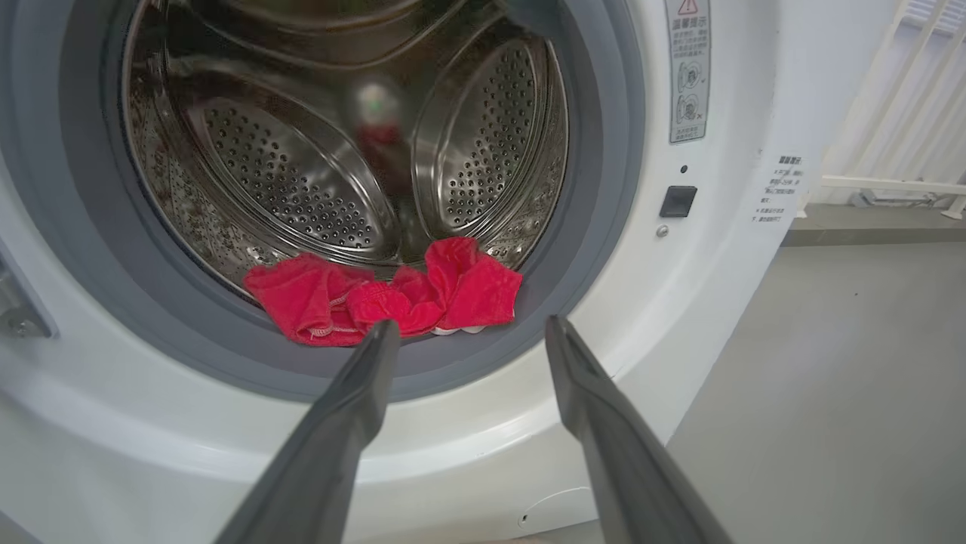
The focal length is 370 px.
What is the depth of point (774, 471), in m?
0.630
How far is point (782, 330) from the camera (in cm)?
97.2
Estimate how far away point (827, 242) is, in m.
1.408
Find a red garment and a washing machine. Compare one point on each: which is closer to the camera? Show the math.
Red garment: at (323, 299), depth ~ 32.7 cm
Washing machine: at (625, 122), depth ~ 22.7 cm
Compare the depths: 22.7 < 32.7
Answer: washing machine
